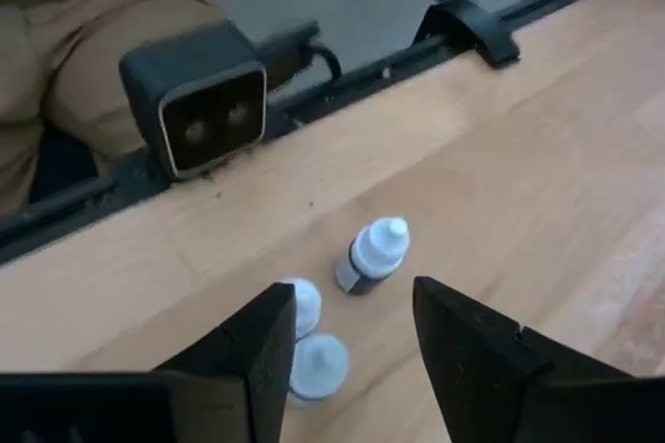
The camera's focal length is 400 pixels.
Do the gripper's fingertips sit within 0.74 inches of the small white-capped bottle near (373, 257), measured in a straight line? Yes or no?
No
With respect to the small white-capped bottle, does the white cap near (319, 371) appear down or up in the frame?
Down
